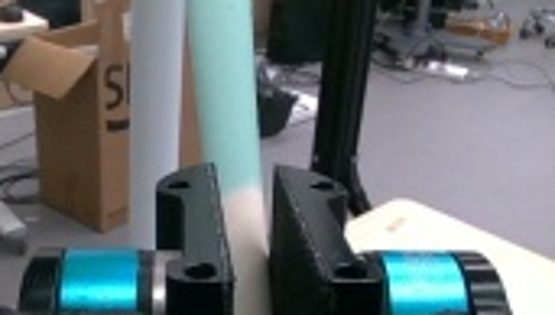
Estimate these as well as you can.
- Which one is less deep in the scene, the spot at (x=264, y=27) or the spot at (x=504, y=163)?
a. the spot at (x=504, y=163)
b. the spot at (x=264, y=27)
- a
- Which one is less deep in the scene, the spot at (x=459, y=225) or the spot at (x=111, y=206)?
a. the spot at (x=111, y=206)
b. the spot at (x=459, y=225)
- b
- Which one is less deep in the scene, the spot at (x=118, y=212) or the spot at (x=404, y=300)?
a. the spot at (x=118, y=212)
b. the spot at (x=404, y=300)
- b
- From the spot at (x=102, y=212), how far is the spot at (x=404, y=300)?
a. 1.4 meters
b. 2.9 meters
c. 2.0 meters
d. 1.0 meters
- c
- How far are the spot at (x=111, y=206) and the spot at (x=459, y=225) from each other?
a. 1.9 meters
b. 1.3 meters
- b
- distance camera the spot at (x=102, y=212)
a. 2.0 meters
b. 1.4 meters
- a
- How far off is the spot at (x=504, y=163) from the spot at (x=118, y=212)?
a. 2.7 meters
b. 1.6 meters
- b
